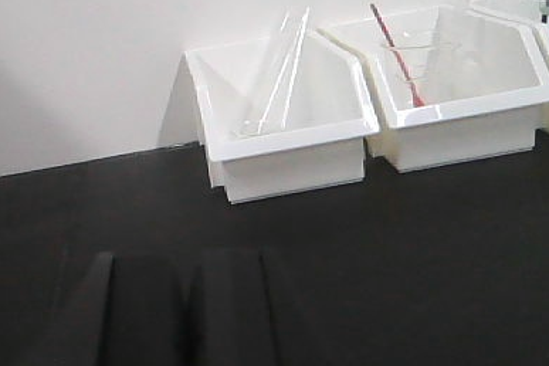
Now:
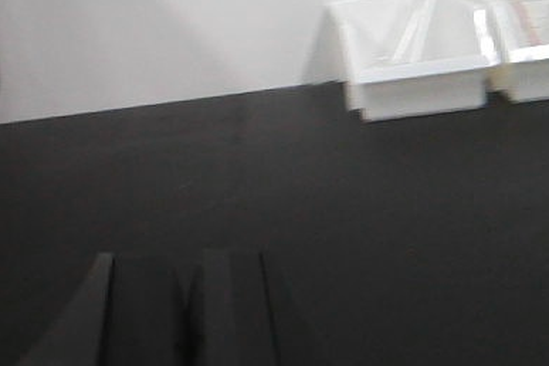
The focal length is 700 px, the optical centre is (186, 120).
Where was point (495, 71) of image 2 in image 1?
[377, 137]
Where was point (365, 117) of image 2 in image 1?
[228, 197]
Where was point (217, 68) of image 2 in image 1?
[55, 133]
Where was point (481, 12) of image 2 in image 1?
[356, 65]
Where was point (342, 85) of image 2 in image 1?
[204, 152]
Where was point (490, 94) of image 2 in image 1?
[372, 160]
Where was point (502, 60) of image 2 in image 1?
[384, 125]
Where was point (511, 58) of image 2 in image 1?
[394, 123]
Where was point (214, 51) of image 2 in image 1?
[50, 113]
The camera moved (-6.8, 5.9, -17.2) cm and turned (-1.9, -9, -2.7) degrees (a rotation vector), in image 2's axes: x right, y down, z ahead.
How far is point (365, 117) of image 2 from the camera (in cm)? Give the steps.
In image 1: (228, 197)
Lens distortion: small
With the camera's turn undone = (228, 197) rotated by (1.9, 9, 2.7) degrees = (337, 180)
Disparity in y = 180 - 117 = 63 px
Pixels from centre = 180 - 120 = 60 px
Depth = (focal length * move down - pixels from centre * move ahead) / disparity = (700 * 5.9 - 60 * (-17.2)) / 63 = (4130 - (-1032)) / 63 = 5162 / 63 = 81.9 cm
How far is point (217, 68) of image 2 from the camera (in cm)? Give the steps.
In image 1: (55, 133)
Lens distortion: small
With the camera's turn undone = (55, 133) rotated by (1.9, 9, 2.7) degrees = (167, 106)
Disparity in x = 167 - 217 = -50 px
Pixels from centre = 167 - 186 = -19 px
Depth = (focal length * move right - pixels from centre * move ahead) / disparity = (700 * (-6.8) - (-19) * (-17.2)) / (-50) = (-4760 - 326.8) / (-50) = -5086.8 / (-50) = 101.7 cm
